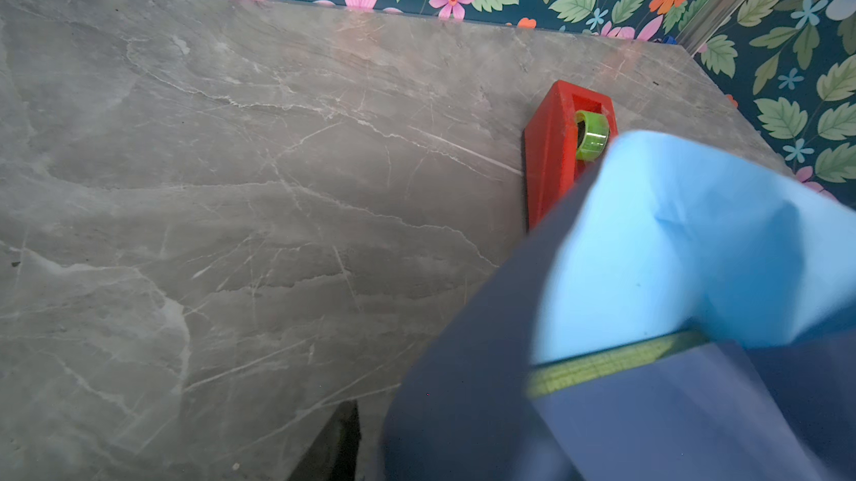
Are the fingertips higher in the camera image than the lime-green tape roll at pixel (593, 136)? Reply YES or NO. NO
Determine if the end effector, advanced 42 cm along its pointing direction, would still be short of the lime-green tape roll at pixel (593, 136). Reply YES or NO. NO
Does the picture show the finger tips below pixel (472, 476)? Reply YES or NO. NO
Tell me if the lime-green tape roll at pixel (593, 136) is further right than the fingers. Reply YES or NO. YES
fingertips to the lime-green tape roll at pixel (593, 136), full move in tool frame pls right 13.2 cm, up 2.2 cm, forward 21.6 cm
